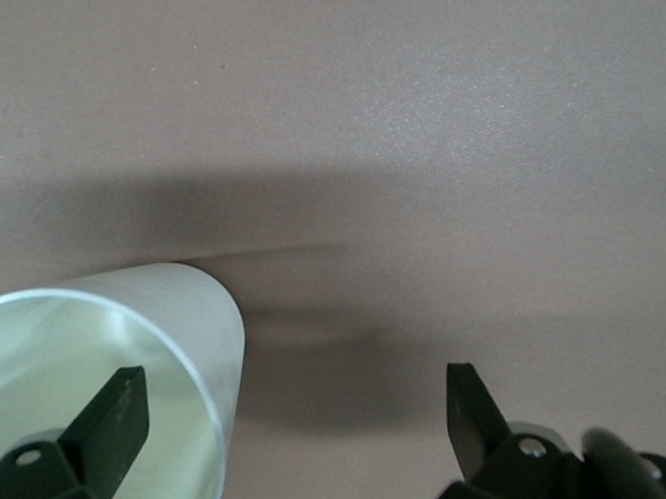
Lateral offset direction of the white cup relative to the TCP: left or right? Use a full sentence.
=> Relative to the end effector, the white cup falls on the left.
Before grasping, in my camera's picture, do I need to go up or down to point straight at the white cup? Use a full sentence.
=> To be aimed dead at the white cup, I should move in my camera view up.
